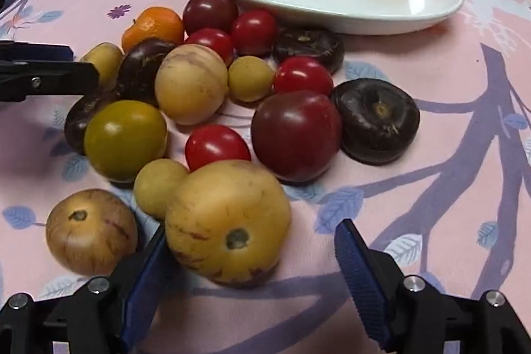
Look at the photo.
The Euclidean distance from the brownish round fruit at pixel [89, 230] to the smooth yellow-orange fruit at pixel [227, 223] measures 0.055 m.
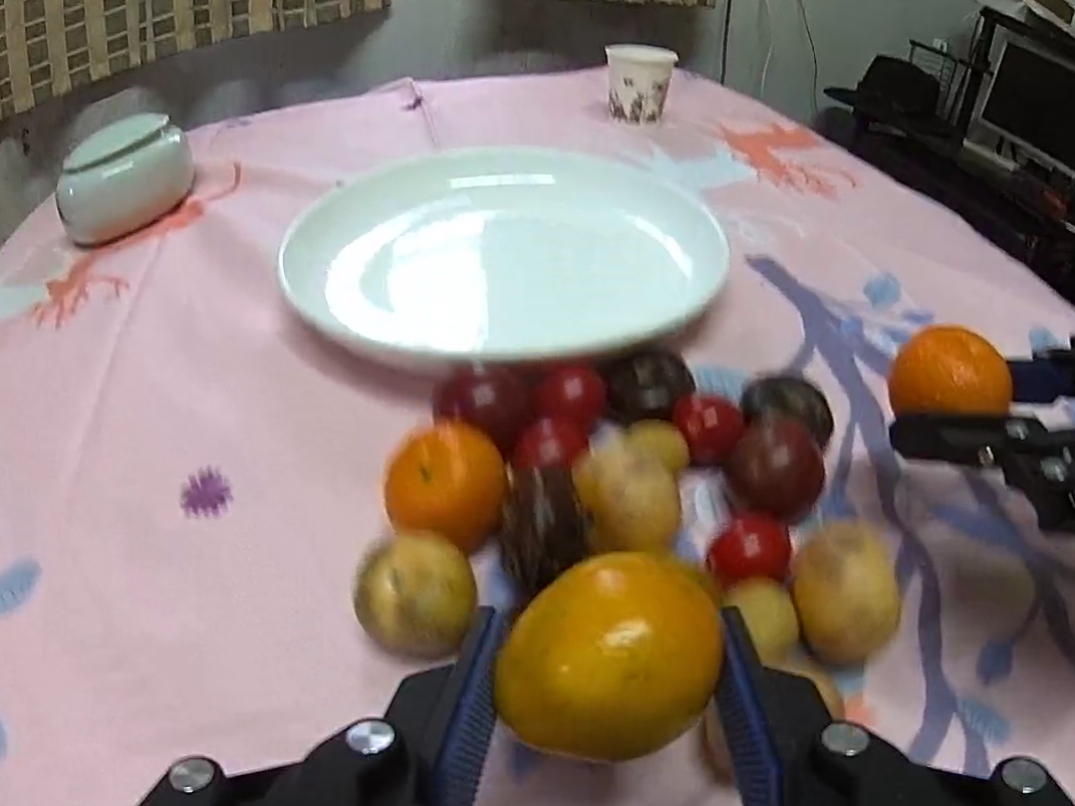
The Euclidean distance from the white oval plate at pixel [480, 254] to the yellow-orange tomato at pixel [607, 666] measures 0.311 m.
